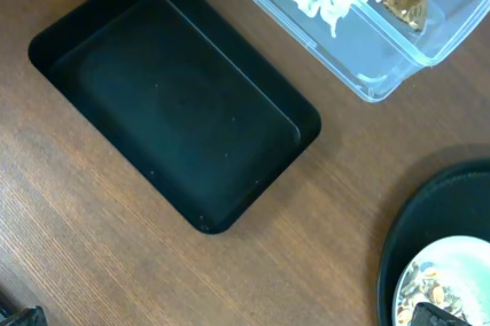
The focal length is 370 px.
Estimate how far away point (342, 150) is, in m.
0.454
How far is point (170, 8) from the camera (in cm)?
44.6
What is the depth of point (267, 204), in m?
0.422
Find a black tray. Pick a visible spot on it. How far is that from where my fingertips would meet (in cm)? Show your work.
Where the fingertips would meet: pixel (229, 324), depth ≈ 9.5 cm
Black tray: pixel (177, 90), depth ≈ 42.7 cm
Ahead = object depth - fingertip depth = 42.7 - 9.5 = 33.2 cm
Right of the fingertips ≈ -6.3 cm
Down from the fingertips ≈ -15.1 cm
Distance = sqrt(ahead^2 + right^2 + down^2) = sqrt(33.2^2 + (-6.3)^2 + (-15.1)^2) = 37.0 cm
